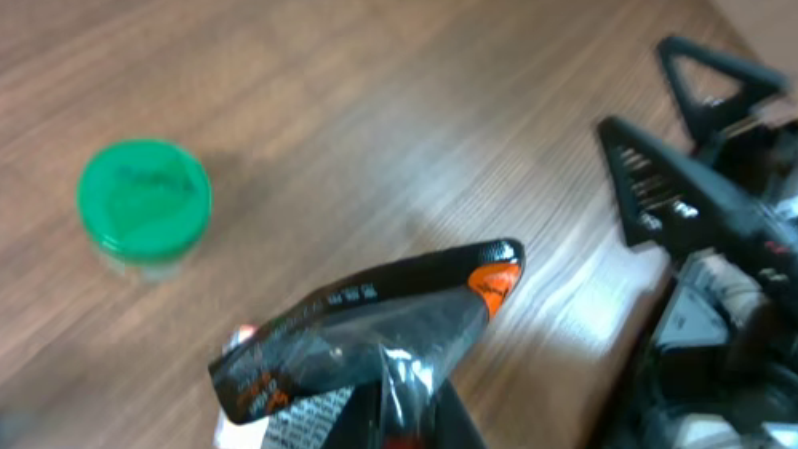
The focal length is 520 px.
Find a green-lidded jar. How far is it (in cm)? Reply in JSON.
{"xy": [144, 184], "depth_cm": 27.7}
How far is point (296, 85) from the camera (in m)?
0.42
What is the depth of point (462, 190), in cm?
46.4
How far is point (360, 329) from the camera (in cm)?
10.0
